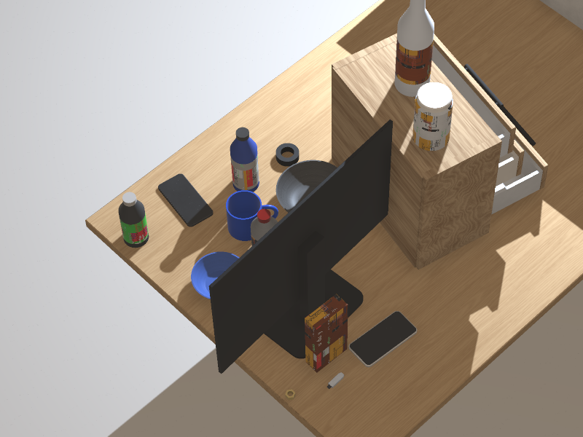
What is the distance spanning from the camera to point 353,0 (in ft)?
17.286

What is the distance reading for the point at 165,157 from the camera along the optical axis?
4.911 m

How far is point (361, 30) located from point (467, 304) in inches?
32.87

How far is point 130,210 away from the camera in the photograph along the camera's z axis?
3536 millimetres

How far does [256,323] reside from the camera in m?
3.351

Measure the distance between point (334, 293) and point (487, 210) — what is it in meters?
0.387

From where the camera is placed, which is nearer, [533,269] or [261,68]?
[533,269]

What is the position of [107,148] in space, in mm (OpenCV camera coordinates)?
(-567, -215, 4934)

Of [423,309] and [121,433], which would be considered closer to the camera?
[423,309]

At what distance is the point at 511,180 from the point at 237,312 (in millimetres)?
817

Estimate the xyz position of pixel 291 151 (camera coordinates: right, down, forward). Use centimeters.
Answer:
(-0.1, -15.8, 378.2)

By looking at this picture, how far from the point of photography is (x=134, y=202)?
352.6 cm

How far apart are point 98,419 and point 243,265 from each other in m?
1.409

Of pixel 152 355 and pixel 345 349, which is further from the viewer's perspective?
pixel 152 355

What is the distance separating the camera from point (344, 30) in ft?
13.122

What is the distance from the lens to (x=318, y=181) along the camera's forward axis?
3.724 meters

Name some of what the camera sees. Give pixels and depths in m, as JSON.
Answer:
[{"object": "monitor", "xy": [302, 257], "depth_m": 3.307}]

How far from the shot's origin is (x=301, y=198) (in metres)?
3.702
